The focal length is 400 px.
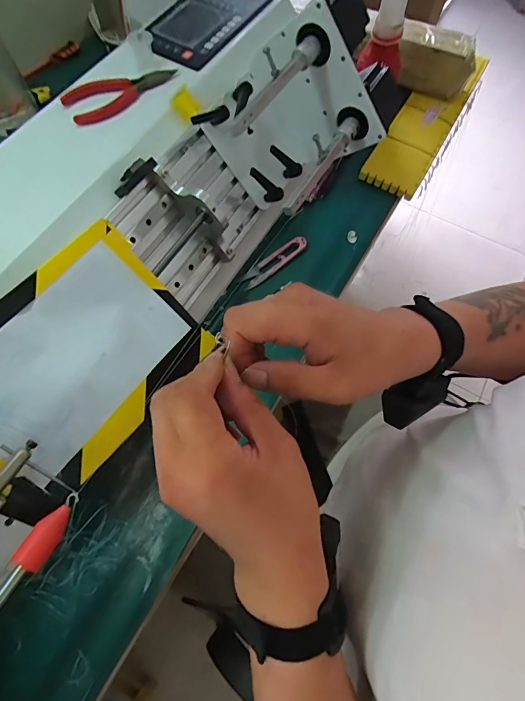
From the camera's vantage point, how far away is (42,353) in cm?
31.9

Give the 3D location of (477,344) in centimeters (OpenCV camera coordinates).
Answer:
(18.6, -0.5, 34.9)

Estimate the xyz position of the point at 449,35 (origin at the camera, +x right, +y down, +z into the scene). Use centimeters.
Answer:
(27.7, -46.7, 59.8)

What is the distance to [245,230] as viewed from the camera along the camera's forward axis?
48.1 centimetres

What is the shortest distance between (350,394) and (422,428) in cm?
14.4

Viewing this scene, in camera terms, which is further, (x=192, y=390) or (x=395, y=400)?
(x=395, y=400)

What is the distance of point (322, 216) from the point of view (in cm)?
53.5

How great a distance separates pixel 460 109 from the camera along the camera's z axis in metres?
0.64

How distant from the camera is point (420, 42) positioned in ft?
1.92

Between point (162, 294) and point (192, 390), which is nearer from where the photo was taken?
point (192, 390)

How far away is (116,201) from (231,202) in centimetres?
12.8

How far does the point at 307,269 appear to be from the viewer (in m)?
0.51

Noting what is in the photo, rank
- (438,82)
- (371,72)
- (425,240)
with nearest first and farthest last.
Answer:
(371,72), (438,82), (425,240)

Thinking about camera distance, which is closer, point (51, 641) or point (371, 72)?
point (51, 641)

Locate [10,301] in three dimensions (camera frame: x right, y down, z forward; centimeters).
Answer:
(-19.7, -3.8, 31.4)

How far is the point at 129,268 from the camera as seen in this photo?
1.150 feet

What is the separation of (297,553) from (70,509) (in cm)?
15.9

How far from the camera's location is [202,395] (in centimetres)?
22.3

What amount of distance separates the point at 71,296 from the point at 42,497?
0.527ft

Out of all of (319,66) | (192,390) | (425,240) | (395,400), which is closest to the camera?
(192,390)

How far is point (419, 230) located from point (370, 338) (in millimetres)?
1416

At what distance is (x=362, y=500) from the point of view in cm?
38.1

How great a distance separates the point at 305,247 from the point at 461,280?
1375 millimetres
